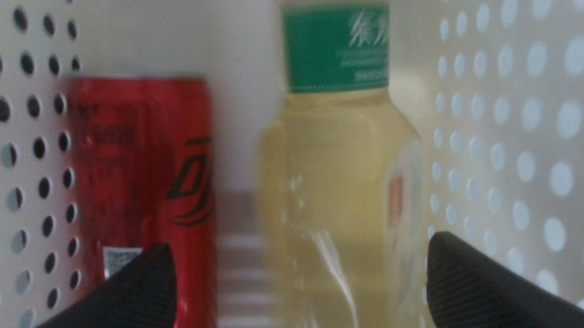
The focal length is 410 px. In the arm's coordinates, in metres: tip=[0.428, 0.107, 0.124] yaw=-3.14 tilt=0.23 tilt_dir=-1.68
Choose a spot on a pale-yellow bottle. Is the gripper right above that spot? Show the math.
Pale-yellow bottle: at (342, 190)
Spot straight below the gripper: (296, 200)
Error right in the image: about 0.023 m
Error up in the image: about 0.006 m
Image right, in the arm's axes = (cos(yaw), sin(yaw)) = (cos(-3.14), sin(-3.14)) = (-1.000, -0.002)
Image up, in the arm's axes = (-sin(yaw), cos(yaw)) = (0.002, -1.000)
Move = error right * image right + error up * image up = 0.023 * (-1.000, -0.002) + 0.006 * (0.002, -1.000) = (-0.023, -0.006) m
New position = tip + move = (0.428, 0.107) + (-0.023, -0.006) = (0.405, 0.101) m
Length of the move = sqrt((-0.023)^2 + (-0.006)^2) = 0.024 m
Lined up (within 0.02 m)? 0.024 >= 0.02, so no
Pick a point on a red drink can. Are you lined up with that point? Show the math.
Red drink can: at (146, 173)
Spot straight below the gripper: (296, 200)
Error right in the image: about -0.066 m
Error up in the image: about 0.020 m
Image right, in the arm's axes = (cos(yaw), sin(yaw)) = (cos(-3.14), sin(-3.14)) = (-1.000, -0.002)
Image up, in the arm's axes = (-sin(yaw), cos(yaw)) = (0.002, -1.000)
Move = error right * image right + error up * image up = -0.066 * (-1.000, -0.002) + 0.020 * (0.002, -1.000) = (0.066, -0.020) m
New position = tip + move = (0.428, 0.107) + (0.066, -0.020) = (0.494, 0.087) m
Length of the move = sqrt(0.066^2 + (-0.020)^2) = 0.069 m
Lined up (within 0.02 m)? 0.069 >= 0.02, so no
